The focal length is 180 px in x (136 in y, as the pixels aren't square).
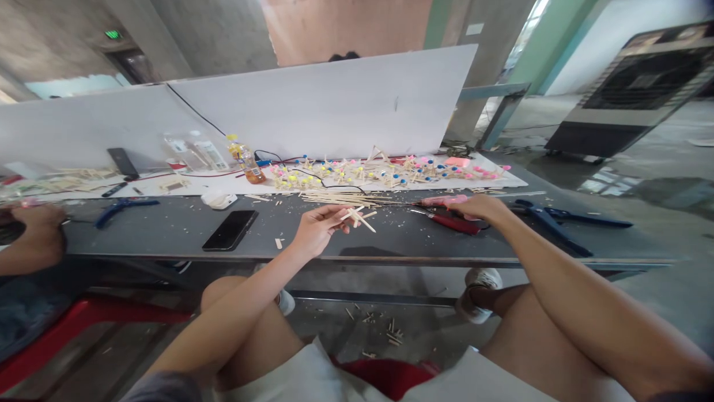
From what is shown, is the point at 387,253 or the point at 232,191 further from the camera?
the point at 232,191

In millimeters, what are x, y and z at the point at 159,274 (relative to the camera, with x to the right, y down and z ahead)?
(-767, 381, 620)

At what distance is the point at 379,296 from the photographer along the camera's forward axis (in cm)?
76.0

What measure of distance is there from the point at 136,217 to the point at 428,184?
0.984 metres

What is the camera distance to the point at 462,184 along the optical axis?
2.012 ft

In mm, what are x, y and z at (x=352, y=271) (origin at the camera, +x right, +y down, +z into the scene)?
(-34, 546, 1059)

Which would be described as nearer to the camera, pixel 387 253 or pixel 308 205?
pixel 387 253

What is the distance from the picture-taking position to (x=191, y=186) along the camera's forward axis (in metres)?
0.687

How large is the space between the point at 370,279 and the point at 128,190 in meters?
1.290

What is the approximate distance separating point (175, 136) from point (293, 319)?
1.245 meters

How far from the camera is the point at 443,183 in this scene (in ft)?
2.037

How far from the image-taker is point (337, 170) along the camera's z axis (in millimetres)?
698

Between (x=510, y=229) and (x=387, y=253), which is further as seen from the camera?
(x=387, y=253)

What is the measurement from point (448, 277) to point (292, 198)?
1046 mm

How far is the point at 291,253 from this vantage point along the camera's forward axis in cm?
27.6

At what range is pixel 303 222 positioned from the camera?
0.303 m

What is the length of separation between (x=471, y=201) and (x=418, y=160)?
40.0 cm

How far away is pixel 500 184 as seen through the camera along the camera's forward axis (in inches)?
24.15

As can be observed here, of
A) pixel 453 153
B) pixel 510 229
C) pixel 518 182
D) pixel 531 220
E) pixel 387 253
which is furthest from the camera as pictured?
pixel 453 153

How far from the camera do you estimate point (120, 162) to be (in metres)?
0.857

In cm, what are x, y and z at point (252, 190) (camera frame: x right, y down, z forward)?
(-38.1, -5.1, 62.6)

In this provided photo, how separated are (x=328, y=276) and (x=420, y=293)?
0.496 m

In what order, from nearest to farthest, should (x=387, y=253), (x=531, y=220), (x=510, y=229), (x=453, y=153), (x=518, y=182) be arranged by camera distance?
(x=510, y=229) < (x=387, y=253) < (x=531, y=220) < (x=518, y=182) < (x=453, y=153)
